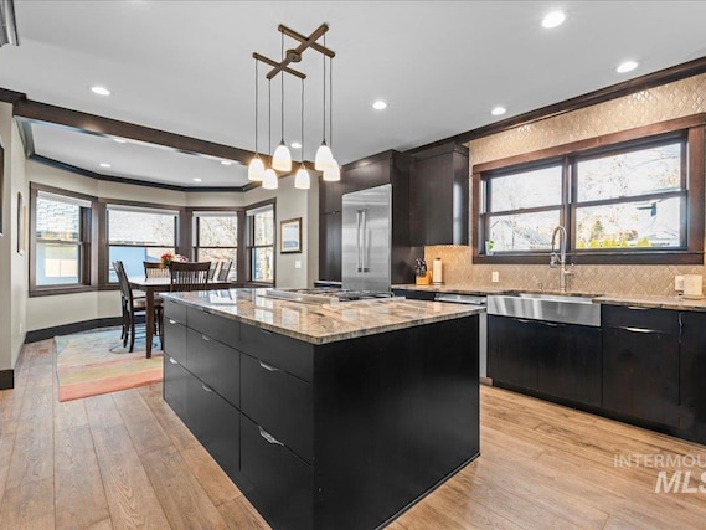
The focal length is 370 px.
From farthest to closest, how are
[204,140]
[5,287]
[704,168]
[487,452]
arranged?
[204,140] → [5,287] → [704,168] → [487,452]

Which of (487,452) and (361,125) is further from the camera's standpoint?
(361,125)

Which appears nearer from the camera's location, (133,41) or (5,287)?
(133,41)

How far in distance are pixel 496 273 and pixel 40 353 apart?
5.59 metres

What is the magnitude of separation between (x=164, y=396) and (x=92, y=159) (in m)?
4.22

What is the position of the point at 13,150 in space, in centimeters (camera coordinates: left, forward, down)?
(354, 402, -119)

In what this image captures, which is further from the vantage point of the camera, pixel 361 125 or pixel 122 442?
pixel 361 125

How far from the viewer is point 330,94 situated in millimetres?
3288

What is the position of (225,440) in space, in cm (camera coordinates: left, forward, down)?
(69, 205, 96)

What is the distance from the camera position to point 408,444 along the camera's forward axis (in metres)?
1.72

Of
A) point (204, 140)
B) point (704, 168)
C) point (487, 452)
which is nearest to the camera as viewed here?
point (487, 452)

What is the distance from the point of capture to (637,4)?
6.74 ft

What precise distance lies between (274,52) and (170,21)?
2.16ft

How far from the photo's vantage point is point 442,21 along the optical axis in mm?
2284

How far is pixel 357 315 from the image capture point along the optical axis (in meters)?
1.82

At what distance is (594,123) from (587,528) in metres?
3.21

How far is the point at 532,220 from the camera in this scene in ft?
12.6

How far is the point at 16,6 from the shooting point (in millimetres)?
2282

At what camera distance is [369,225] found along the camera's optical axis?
489 cm

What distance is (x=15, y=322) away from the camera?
13.7 feet

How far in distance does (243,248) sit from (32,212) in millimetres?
3150

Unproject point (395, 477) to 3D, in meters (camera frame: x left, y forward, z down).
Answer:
(-0.19, 1.66, 0.96)

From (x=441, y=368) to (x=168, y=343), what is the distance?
2.23 metres
